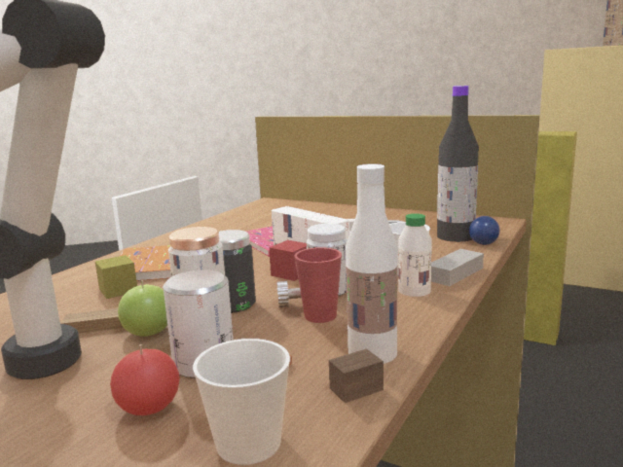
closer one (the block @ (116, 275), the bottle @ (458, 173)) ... The block
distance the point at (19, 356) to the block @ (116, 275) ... 0.258 m
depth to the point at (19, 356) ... 0.633 m
